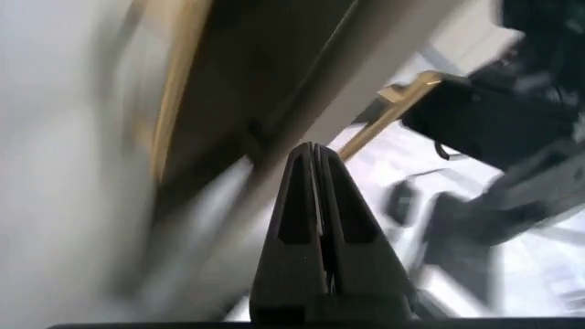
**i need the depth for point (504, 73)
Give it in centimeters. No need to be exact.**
roughly 20 centimeters

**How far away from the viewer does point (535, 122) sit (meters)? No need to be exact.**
roughly 0.19 meters

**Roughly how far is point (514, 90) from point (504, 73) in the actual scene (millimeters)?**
roughly 14 millimeters

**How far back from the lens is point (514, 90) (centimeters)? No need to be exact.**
roughly 20 centimeters

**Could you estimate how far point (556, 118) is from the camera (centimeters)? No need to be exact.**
roughly 18 centimeters

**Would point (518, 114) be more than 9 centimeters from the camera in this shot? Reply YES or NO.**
YES

